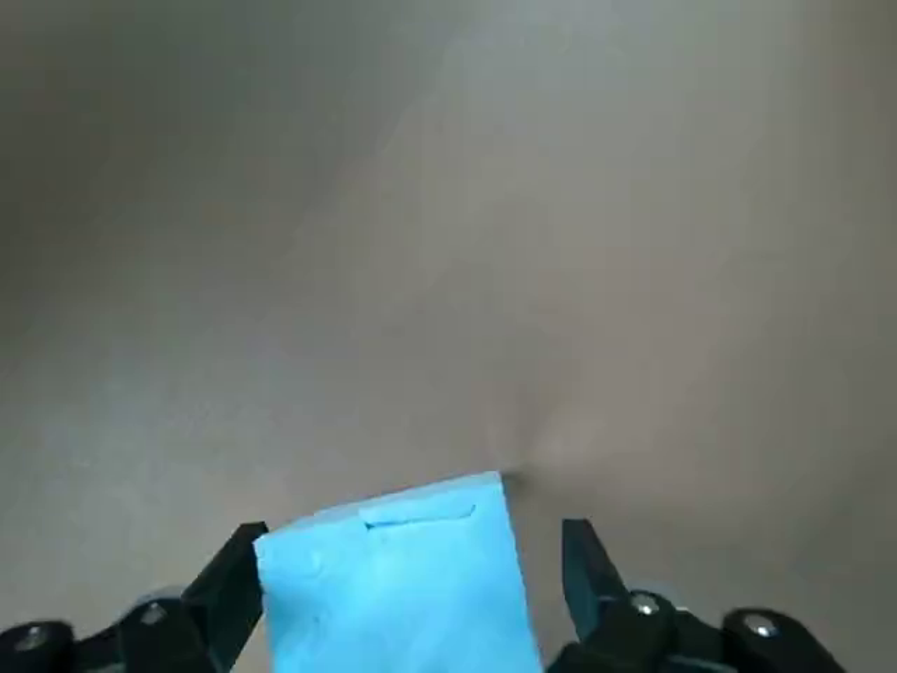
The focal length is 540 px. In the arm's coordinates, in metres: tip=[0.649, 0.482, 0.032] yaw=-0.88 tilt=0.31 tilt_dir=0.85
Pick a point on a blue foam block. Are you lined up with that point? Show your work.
Blue foam block: pixel (402, 582)
Spot straight below the gripper: (420, 529)
Error right in the picture ≈ 0.000 m
Error up in the picture ≈ -0.006 m
Picture right, in the arm's axes = (cos(yaw), sin(yaw)) = (cos(-0.88), sin(-0.88)) = (0.637, -0.771)
Picture up, in the arm's axes = (-sin(yaw), cos(yaw)) = (0.771, 0.637)
Move = error right * picture right + error up * picture up = 0.000 * (0.637, -0.771) + (-0.006) * (0.771, 0.637) = (-0.005, -0.004) m
New position = tip + move = (0.649, 0.482) + (-0.005, -0.004) = (0.644, 0.478) m
Length of the move = sqrt((-0.005)^2 + (-0.004)^2) = 0.006 m
Lined up (within 0.02 m)? 0.006 < 0.02, so yes
